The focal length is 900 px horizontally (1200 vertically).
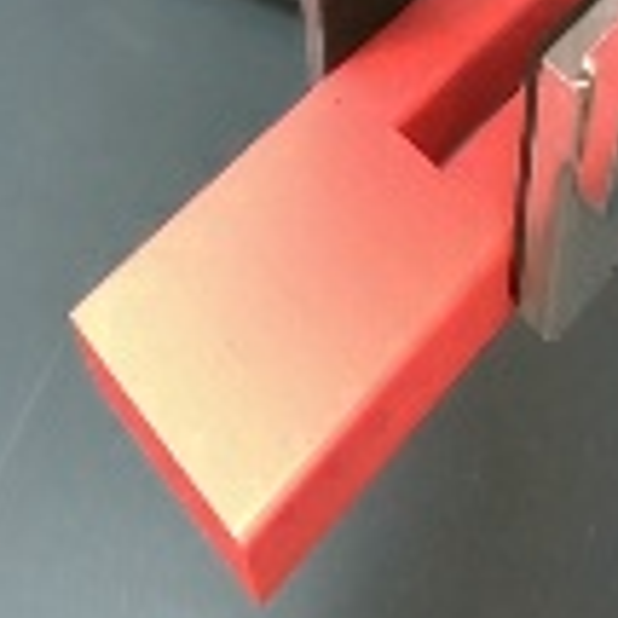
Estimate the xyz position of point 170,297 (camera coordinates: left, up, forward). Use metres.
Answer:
(0.019, 0.001, 0.128)

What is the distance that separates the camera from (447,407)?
0.805ft

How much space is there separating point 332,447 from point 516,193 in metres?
0.036

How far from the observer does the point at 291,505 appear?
0.378 ft

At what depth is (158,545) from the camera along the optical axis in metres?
0.234

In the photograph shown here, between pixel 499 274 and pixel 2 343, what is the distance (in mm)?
176

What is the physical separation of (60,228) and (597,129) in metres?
0.205

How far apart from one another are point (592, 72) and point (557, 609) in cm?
14.3

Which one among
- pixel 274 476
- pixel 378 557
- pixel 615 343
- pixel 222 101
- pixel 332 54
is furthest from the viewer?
pixel 222 101

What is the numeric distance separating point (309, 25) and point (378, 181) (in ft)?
0.089

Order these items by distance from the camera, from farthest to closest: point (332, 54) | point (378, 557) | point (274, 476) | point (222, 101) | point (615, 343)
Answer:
1. point (222, 101)
2. point (615, 343)
3. point (378, 557)
4. point (332, 54)
5. point (274, 476)

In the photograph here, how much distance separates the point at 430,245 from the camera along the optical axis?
0.420ft

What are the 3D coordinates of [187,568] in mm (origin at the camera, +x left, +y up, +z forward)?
(30, -49, 230)

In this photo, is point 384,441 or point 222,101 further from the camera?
point 222,101

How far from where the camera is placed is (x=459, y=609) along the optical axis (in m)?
0.221

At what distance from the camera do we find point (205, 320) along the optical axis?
0.414 feet

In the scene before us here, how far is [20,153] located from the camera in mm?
294

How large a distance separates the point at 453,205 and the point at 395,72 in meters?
0.023

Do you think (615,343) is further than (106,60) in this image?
No

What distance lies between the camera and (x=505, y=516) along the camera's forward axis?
9.07 inches

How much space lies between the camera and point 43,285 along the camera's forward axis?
27.1 cm

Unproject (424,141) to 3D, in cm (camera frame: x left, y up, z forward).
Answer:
(-1.9, 2.0, 14.5)

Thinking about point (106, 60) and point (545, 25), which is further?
point (106, 60)
